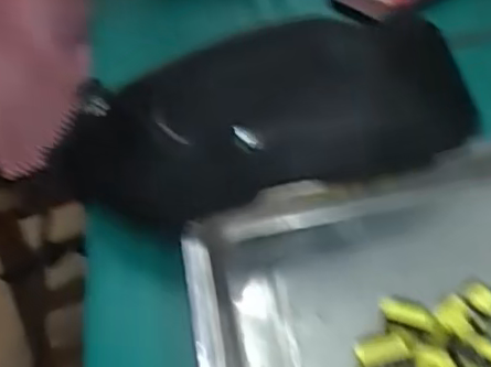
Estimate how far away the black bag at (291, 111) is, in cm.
44.0
